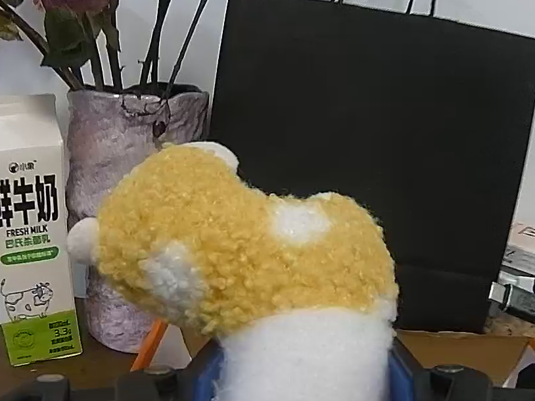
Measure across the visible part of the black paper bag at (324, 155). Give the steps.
True span ≈ 24.7 cm
Edge pixels: (210, 135), (518, 190)
Apparent span = √((518 − 210)² + (190 − 135)²) = 313 px
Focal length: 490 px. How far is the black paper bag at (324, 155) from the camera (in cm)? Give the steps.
Depth = focal length × true span ÷ apparent span = 490 × 24.7 ÷ 313 = 38.7 cm
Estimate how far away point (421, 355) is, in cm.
41.1
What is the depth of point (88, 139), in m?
0.361
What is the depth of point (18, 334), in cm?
37.5
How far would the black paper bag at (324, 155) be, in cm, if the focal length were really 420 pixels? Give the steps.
Depth = focal length × true span ÷ apparent span = 420 × 24.7 ÷ 313 = 33.1 cm
